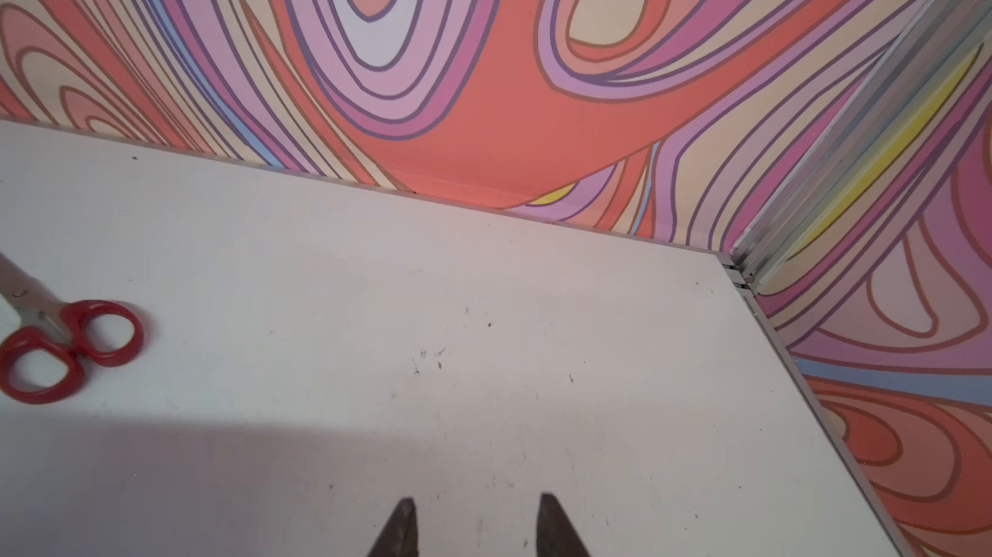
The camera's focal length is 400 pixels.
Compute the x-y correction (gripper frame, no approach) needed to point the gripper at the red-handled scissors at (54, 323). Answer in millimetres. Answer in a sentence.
It's 263 millimetres to the left and 39 millimetres down in the gripper's frame.
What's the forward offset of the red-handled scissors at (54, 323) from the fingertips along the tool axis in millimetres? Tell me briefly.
Estimated 145 millimetres.
